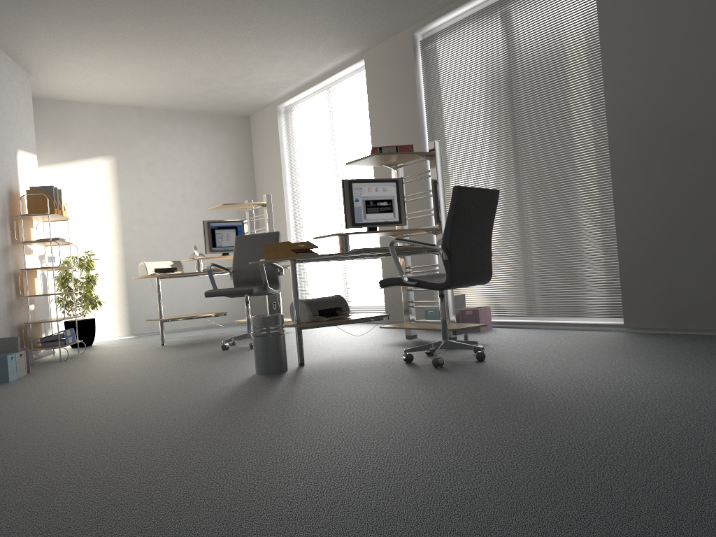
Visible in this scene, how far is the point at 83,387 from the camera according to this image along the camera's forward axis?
4050mm

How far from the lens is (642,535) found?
131 centimetres

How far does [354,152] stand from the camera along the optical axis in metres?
7.19

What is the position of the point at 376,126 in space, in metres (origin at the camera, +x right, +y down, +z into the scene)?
(0.20, -1.54, 6.73)

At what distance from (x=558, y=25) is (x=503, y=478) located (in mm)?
4228

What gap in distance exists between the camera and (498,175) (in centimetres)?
550

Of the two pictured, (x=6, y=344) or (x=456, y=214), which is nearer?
(x=456, y=214)

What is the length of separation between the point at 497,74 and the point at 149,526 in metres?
4.84

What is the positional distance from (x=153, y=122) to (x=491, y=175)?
4.88 m

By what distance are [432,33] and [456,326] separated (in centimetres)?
319

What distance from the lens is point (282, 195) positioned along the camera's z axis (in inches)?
333

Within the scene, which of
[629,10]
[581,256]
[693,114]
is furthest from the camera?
[581,256]

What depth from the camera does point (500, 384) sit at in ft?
9.89

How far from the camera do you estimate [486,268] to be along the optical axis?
3.90 m

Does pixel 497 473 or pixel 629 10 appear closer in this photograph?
pixel 497 473

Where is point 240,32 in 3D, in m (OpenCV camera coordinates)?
(-1.13, -2.28, 5.98)

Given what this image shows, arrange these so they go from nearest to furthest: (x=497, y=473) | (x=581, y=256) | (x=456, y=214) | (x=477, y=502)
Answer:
(x=477, y=502), (x=497, y=473), (x=456, y=214), (x=581, y=256)

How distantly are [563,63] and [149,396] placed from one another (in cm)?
391

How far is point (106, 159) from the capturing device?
25.8ft

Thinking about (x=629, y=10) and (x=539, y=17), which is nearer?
(x=629, y=10)

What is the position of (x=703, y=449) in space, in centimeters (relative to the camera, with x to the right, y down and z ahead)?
(102, 53, 182)

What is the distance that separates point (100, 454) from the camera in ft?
7.67

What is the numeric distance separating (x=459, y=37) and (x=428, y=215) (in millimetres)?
1947
